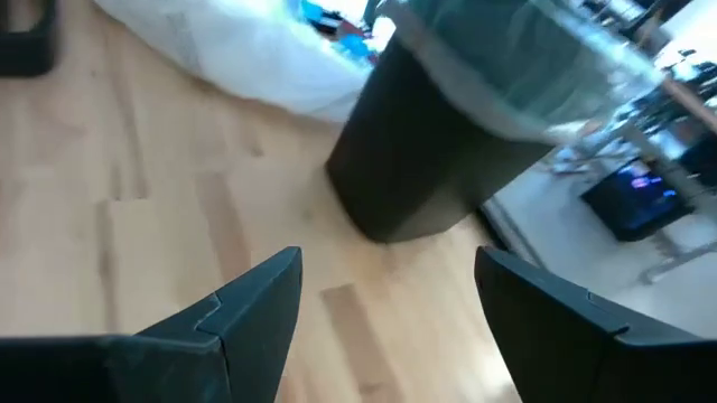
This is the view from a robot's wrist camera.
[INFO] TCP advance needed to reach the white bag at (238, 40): 15 inches
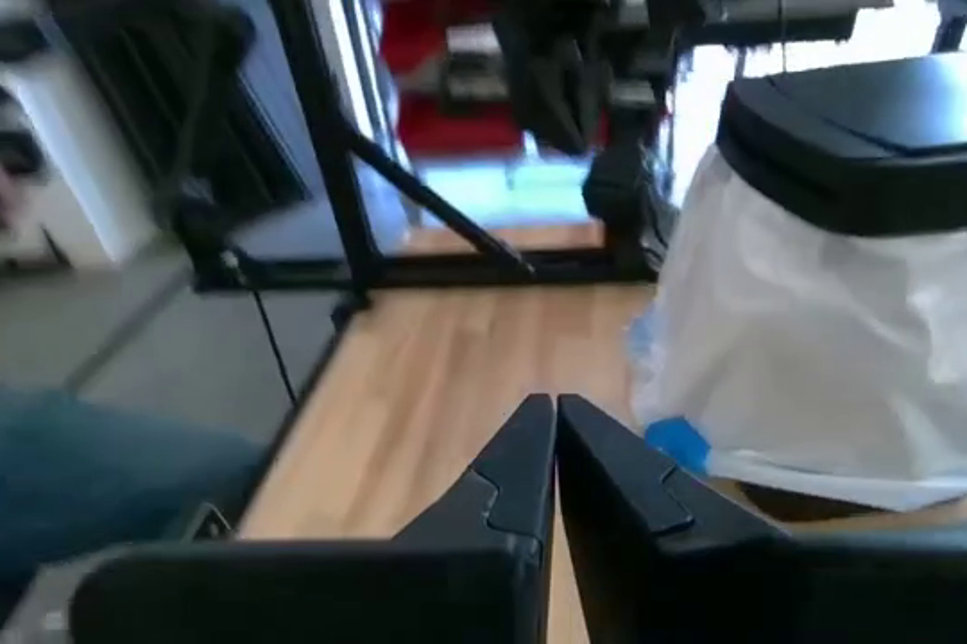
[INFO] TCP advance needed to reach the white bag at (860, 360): 8 inches
